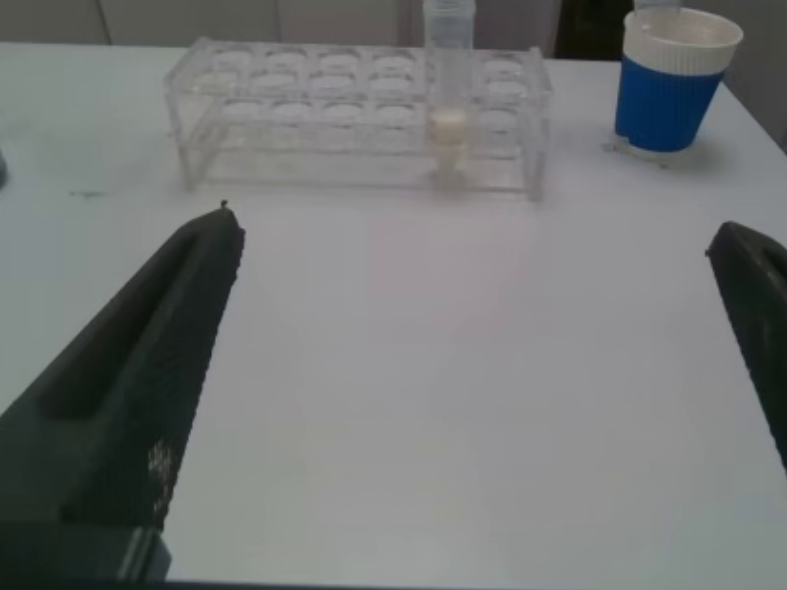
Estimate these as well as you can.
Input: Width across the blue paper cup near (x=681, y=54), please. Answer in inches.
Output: around 2.4 in
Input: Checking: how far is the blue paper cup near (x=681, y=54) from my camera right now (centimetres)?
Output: around 39.7 cm
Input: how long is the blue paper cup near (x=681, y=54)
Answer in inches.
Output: around 4.0 in
